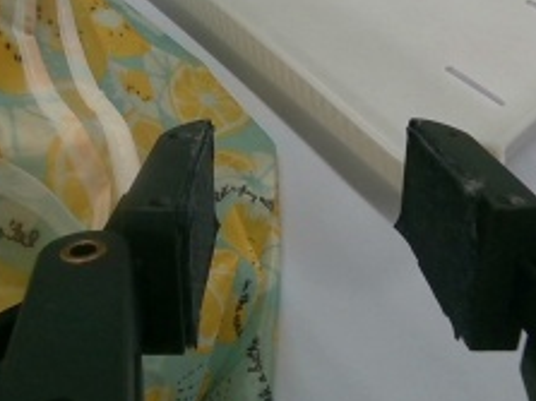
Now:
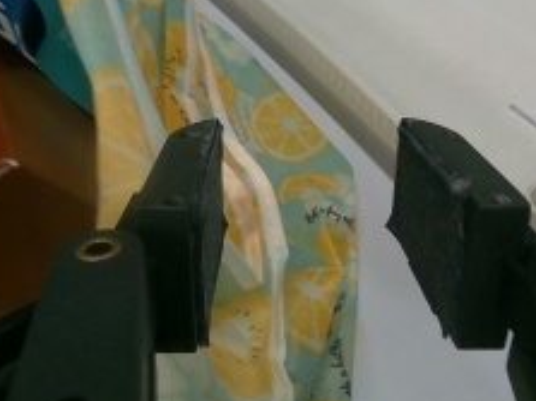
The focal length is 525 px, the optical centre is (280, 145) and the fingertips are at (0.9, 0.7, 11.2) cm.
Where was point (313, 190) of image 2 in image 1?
[226, 168]
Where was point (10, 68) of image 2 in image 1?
out of view
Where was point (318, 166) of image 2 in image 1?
[235, 144]
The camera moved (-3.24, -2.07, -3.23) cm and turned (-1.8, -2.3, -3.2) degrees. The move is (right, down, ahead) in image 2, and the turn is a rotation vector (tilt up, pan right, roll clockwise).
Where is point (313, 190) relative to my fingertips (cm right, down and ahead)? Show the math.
Match in image 1: (226, 168)
Lens distortion: small
Without the rotation = (226, 168) rotated by (1.8, 2.3, 3.2) degrees = (247, 149)
Shift in x = 247 - 313 = -66 px
Pixels from centre = 247 - 280 = -33 px
Depth = (focal length * move right - pixels from centre * move ahead) / shift = (525 * (-3.24) - (-33) * (-3.23)) / (-66) = (-1701 - 106.59) / (-66) = -1807.59 / (-66) = 27.4 cm
Right of the camera = (x - centre x) * depth / focal length = (313 - 280) * 27.4 / 525 = 1.7 cm
Down from the camera = (y - centre y) * depth / focal length = (190 - 145) * 27.4 / 525 = 2.3 cm
From the fingertips = (right, down, depth) - fingertips = (1.7, 2.3, 27.4) - (0.9, 0.7, 11.2) = (0.8, 1.6, 16.2) cm
Between the fingers? no
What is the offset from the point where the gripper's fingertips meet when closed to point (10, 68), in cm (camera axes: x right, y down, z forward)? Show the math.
Match in image 1: out of view, so can't triangulate
Estimated depth ~ 13.3 cm
Right of the camera = (x - centre x) * depth / focal length = (10 - 280) * 13.3 / 525 = -6.8 cm
Down from the camera = (y - centre y) * depth / focal length = (68 - 145) * 13.3 / 525 = -2.0 cm
From the fingertips = (right, down, depth) - fingertips = (-6.8, -2.0, 13.3) - (0.9, 0.7, 11.2) = (-7.7, -2.7, 2.1) cm
Between the fingers? no
